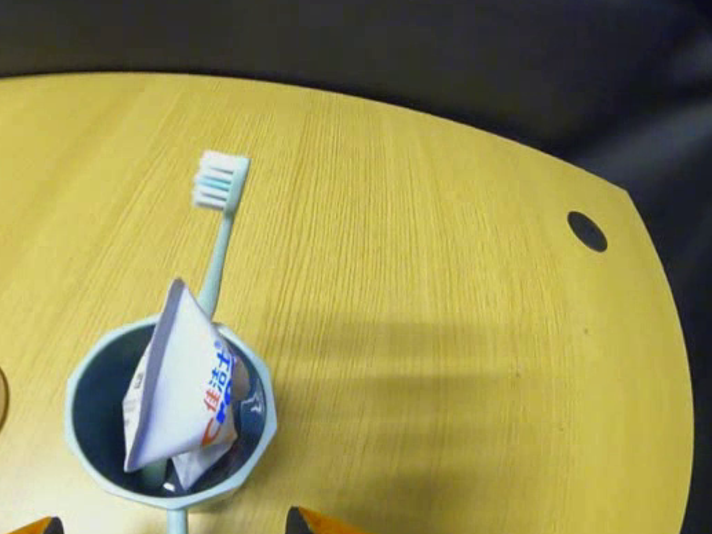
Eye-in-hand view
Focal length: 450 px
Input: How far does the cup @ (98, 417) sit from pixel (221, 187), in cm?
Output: approximately 11.1 cm
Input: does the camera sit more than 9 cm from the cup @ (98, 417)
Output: yes
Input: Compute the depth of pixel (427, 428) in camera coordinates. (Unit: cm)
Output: approximately 25.4 cm
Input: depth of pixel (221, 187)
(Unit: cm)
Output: approximately 13.9 cm
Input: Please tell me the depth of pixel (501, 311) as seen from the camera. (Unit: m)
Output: approximately 0.328 m
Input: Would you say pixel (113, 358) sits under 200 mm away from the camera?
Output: yes
